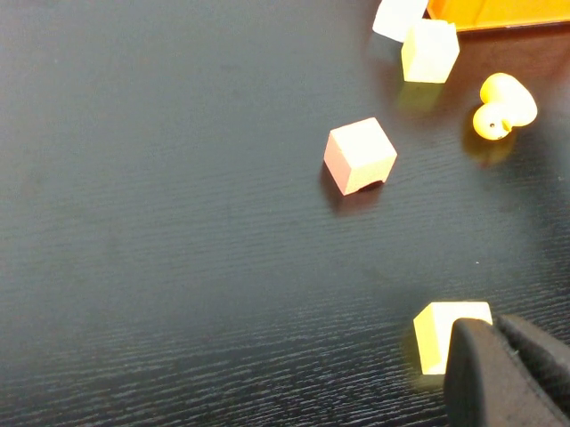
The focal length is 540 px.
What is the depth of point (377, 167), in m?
0.399
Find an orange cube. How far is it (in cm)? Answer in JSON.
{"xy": [361, 155], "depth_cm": 39.0}
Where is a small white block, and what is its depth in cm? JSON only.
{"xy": [396, 15], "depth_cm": 50.2}
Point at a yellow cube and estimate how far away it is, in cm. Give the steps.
Location: (434, 322)
Edges: (419, 355), (472, 301)
Span in the image = √((472 − 419)² + (355 − 301)²) = 76 px
Real span ≈ 4.9 cm
Depth = focal length × real span ÷ span in the image = 540 × 4.9 ÷ 76 = 34.8 cm
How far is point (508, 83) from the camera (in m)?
0.443
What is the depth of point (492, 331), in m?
0.102
